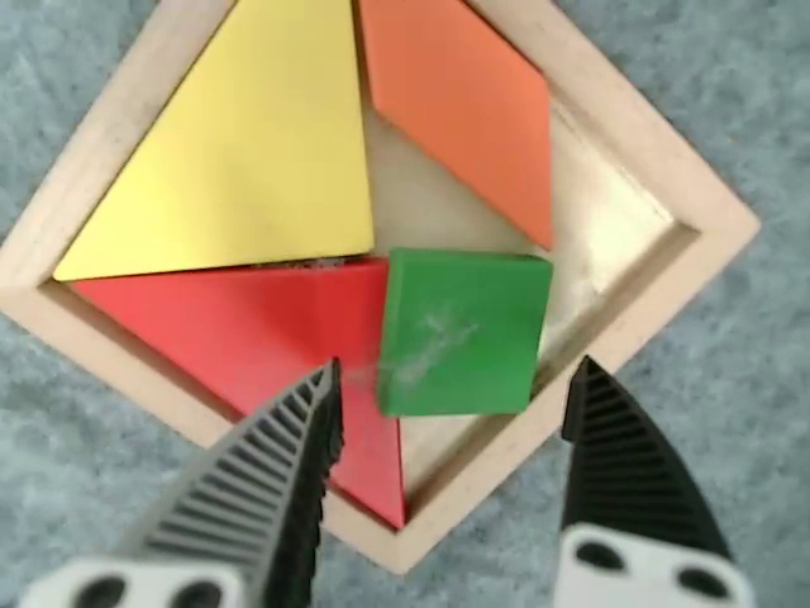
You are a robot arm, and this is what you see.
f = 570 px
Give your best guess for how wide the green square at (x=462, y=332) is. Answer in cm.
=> 3.5 cm
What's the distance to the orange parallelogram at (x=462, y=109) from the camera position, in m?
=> 0.114 m
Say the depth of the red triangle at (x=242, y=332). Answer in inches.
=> 5.1 in
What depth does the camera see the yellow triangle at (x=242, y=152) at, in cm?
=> 11.7 cm
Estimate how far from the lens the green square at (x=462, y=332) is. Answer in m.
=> 0.124 m
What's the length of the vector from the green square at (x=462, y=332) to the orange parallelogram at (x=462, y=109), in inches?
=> 1.8 in
